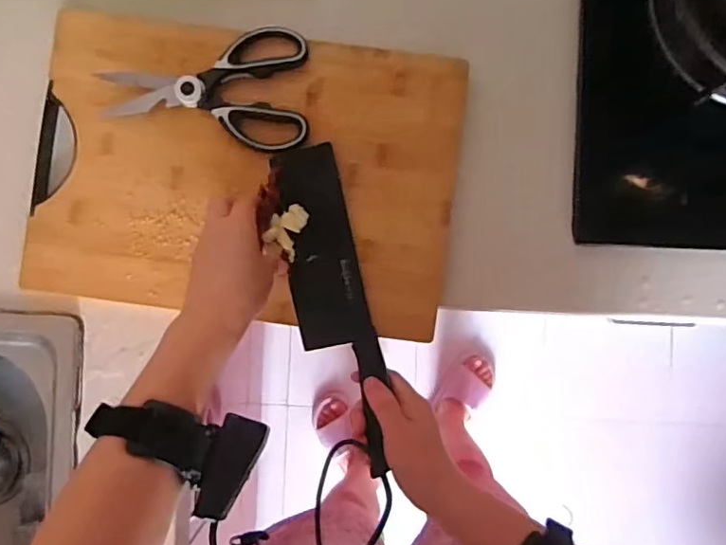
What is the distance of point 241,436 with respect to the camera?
370 mm

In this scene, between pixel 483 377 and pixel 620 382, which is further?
pixel 620 382

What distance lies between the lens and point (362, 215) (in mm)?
506

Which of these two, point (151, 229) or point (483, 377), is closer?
point (151, 229)

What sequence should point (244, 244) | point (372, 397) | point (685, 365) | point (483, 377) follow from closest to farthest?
1. point (244, 244)
2. point (372, 397)
3. point (483, 377)
4. point (685, 365)

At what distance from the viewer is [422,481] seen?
44.9cm

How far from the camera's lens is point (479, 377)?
1.260 m

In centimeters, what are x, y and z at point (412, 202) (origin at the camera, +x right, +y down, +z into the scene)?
(4.4, -6.2, 51.0)

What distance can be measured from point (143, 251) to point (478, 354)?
0.922 metres

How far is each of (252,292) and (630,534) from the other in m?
1.629

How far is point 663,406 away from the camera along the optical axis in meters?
1.500

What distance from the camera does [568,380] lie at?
5.396ft

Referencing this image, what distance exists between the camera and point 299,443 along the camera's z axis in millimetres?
1278

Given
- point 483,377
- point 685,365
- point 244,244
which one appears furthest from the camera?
point 685,365

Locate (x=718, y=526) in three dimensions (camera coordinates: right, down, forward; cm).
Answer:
(94.7, 68.2, 148.7)

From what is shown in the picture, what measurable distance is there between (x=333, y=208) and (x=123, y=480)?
0.922 ft

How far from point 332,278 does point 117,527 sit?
0.262 metres

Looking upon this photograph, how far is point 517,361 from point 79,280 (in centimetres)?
145.4

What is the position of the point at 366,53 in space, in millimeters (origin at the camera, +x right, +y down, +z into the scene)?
(2, -196, 514)

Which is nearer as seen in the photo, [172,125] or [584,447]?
[172,125]

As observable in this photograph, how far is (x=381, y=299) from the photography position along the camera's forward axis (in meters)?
0.496

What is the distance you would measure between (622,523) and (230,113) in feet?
5.383

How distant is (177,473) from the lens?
0.348 metres
